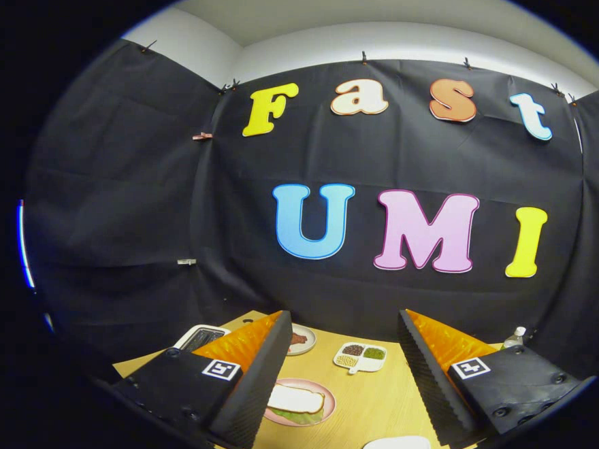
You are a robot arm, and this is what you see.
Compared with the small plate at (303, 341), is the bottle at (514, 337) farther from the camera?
nope

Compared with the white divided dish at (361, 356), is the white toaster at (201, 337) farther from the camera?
nope

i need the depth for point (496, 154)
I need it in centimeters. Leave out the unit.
51.0

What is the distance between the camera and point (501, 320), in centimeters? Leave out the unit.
49.2

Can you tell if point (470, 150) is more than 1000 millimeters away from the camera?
nope

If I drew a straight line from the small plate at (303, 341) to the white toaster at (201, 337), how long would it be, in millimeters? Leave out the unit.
379

